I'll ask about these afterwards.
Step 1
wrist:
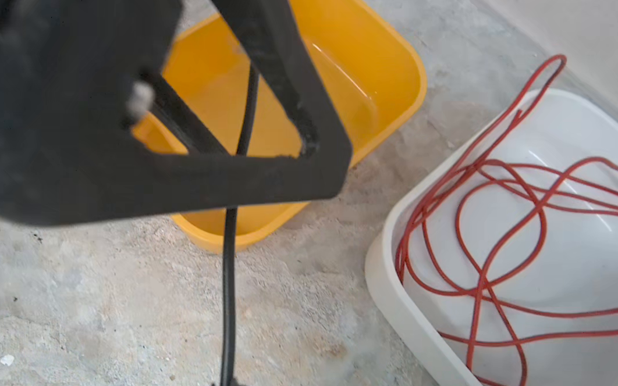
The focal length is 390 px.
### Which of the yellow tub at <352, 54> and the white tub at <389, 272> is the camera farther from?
yellow tub

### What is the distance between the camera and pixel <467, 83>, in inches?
17.7

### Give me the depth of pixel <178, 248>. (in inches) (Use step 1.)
11.8

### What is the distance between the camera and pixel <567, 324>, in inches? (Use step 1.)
14.0

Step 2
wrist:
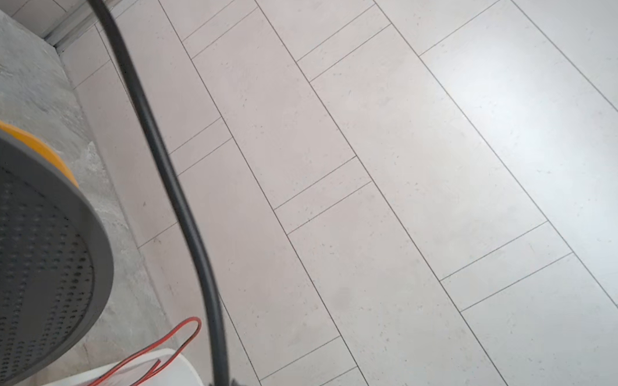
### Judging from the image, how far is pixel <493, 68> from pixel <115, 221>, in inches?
20.5

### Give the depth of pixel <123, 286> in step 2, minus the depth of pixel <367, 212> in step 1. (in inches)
3.4

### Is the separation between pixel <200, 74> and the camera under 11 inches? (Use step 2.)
no

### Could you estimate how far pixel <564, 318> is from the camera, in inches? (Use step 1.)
13.7

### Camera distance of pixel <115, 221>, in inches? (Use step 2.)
19.6

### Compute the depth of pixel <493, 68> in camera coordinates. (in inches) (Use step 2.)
21.4

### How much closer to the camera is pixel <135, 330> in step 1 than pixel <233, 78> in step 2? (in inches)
12.7

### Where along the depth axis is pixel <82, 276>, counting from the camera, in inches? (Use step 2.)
5.4

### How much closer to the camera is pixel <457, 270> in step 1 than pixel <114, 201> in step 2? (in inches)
6.3

